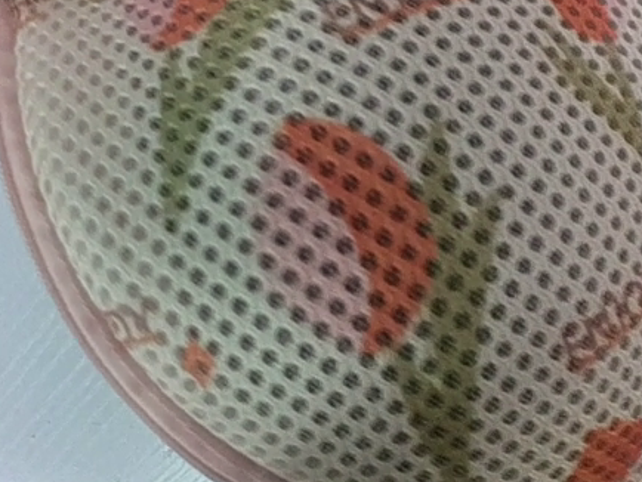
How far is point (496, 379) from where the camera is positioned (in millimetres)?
66

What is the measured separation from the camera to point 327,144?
0.07m

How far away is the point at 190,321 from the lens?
0.223 ft

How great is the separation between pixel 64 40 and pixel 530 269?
8.0 centimetres

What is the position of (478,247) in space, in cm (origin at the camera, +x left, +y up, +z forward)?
(-2.1, -0.1, 6.6)

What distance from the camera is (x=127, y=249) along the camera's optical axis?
0.226ft

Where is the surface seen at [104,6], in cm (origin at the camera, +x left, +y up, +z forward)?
(3.5, 4.0, 7.3)

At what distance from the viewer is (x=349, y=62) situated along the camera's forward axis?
0.07 metres

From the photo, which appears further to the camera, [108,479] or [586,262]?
[108,479]

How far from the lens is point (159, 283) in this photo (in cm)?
6.8

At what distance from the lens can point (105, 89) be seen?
7.0 cm

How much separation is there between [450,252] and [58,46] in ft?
0.23

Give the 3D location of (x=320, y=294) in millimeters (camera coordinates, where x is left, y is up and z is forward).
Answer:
(0, -7, 66)

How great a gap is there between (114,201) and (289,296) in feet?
0.09

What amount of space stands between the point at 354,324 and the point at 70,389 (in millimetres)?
114

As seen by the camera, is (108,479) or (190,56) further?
(108,479)

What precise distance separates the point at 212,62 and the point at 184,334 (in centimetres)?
3.9

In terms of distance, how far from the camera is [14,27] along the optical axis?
73 millimetres

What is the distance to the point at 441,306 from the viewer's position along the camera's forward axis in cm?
6.5

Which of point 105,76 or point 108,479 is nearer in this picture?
point 105,76
